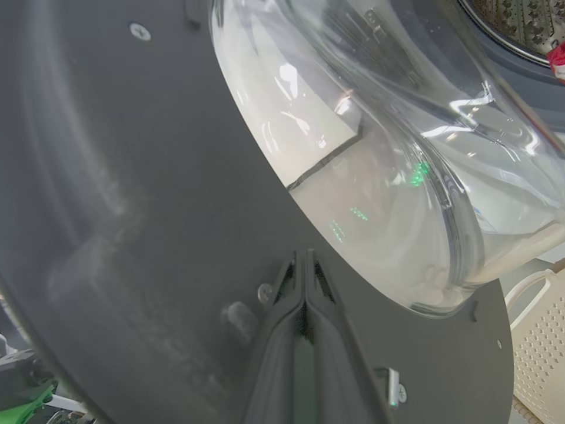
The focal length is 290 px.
Prompt: Measure how far the point at [563, 394] and the point at [532, 287] are from each other. Measure in metres. Number only.
Response: 0.162

Prompt: Tell me whether the point at [549, 89] is closer to the camera than the point at [547, 301]. Reply YES or NO.
Response: YES.

Prompt: Which object lies further away from the lens, the point at [532, 287] or the point at [555, 86]?
Response: point at [532, 287]

Prompt: What is the distance between the camera and the point at [563, 394]? Measure in metres. Number only.
Response: 0.372

Prompt: The point at [555, 86] and the point at [549, 89]: distance? Measure in metres. Number only.
Response: 0.007

